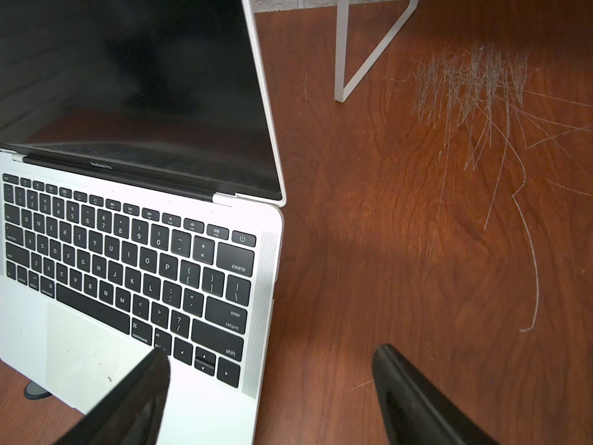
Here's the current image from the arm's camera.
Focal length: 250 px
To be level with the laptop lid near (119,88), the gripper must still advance 87 mm.
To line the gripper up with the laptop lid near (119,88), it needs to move 85 mm left.
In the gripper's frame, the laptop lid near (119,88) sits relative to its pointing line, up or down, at 86 mm up.
